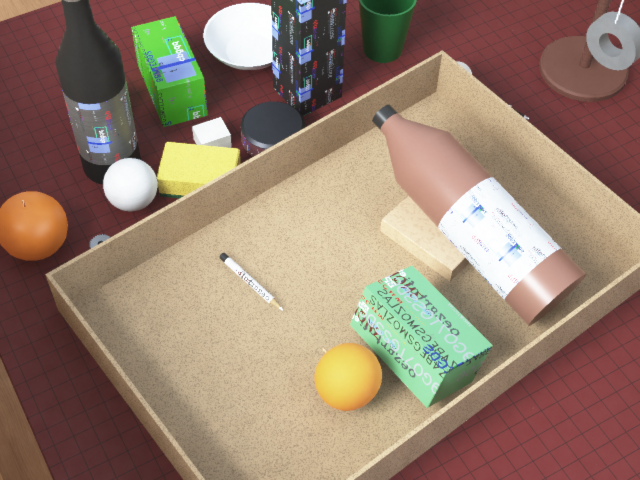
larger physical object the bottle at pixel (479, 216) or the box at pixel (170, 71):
bottle
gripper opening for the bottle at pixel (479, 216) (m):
0.09
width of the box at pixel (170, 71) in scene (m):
0.08
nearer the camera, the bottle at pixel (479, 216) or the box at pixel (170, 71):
bottle
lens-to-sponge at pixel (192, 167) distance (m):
1.28
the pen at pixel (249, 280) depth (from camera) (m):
1.21
